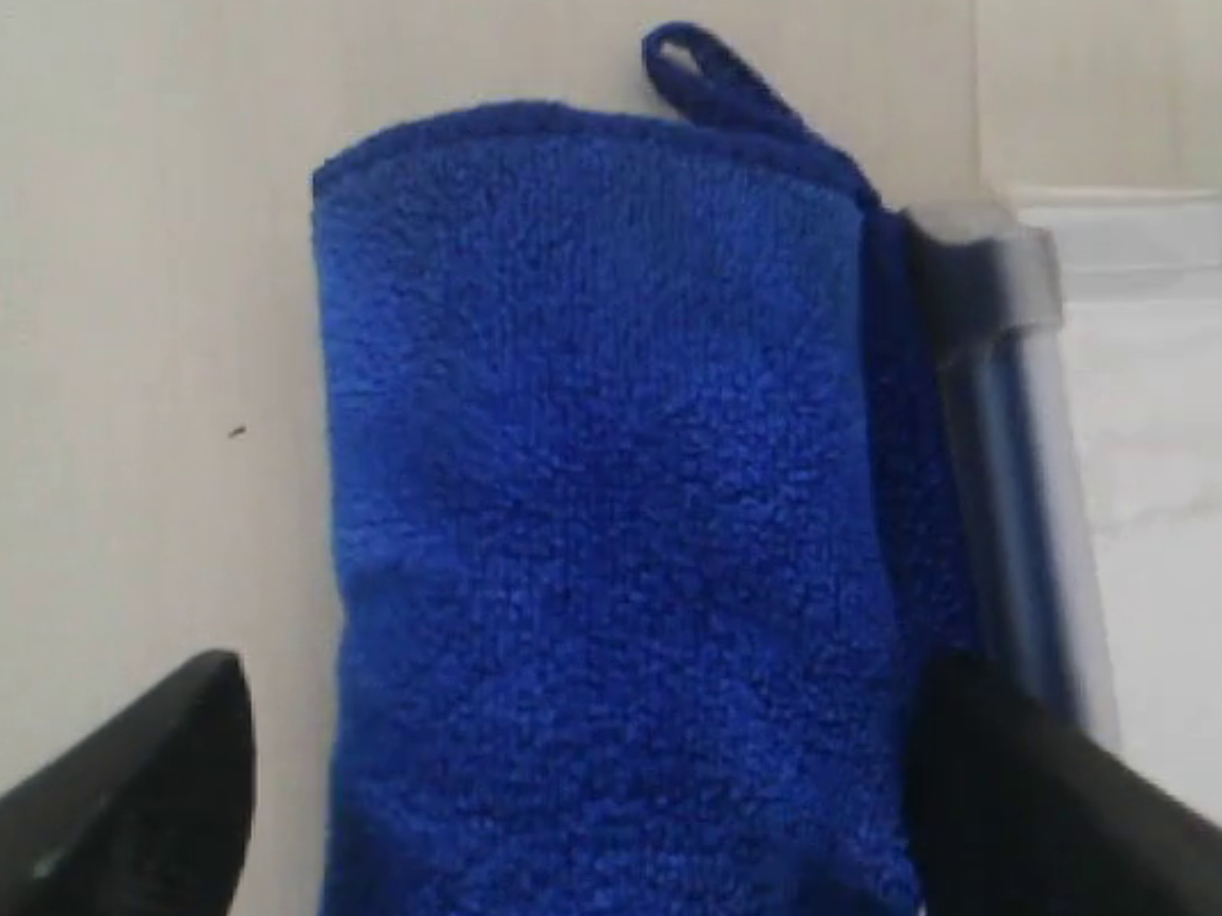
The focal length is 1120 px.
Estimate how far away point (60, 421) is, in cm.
14.8
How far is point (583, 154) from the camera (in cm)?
12.1
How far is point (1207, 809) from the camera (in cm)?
14.7
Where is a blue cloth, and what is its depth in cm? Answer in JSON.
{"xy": [652, 567], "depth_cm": 11.2}
